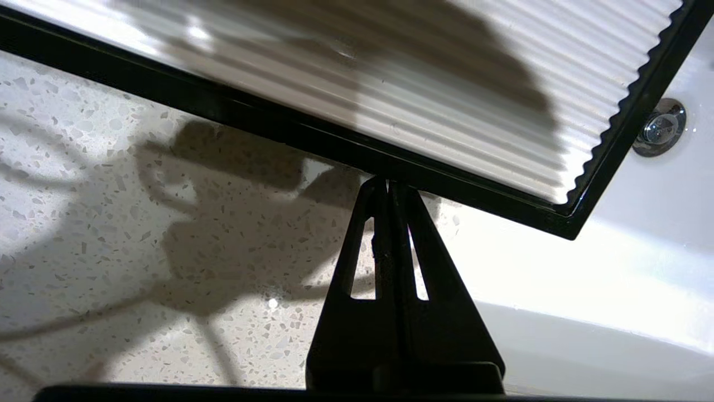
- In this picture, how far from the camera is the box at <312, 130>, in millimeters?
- I'd estimate 104 millimeters.
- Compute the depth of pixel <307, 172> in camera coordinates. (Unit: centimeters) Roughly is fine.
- It's about 18 centimeters away.
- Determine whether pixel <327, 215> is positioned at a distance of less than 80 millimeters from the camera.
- No
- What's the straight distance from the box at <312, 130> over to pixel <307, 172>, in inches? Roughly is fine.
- Around 3 inches, point to point.
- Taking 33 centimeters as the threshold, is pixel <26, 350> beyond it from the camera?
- No
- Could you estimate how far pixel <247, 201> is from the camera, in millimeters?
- 177 millimeters or so.
